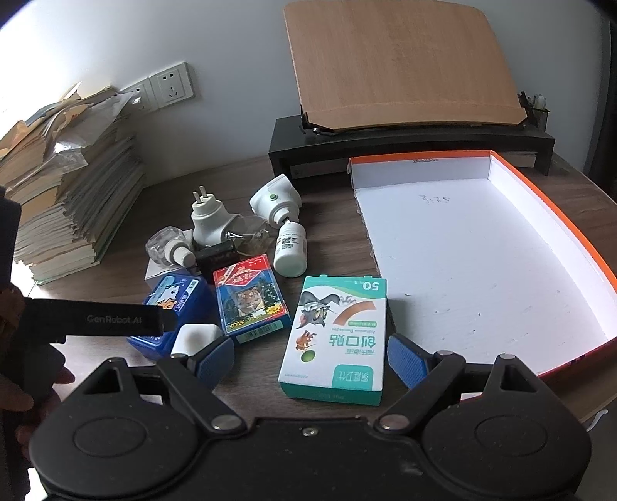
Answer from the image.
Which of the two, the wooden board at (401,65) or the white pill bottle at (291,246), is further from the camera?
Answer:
The wooden board.
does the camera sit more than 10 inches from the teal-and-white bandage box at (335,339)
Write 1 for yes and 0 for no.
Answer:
0
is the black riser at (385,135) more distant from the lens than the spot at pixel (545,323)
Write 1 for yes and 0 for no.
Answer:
1
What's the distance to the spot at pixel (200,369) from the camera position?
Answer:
About 9.1 centimetres.
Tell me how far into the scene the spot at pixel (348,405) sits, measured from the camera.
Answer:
About 18.9 centimetres.
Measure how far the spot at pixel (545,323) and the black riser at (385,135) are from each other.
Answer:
About 30.2 centimetres.
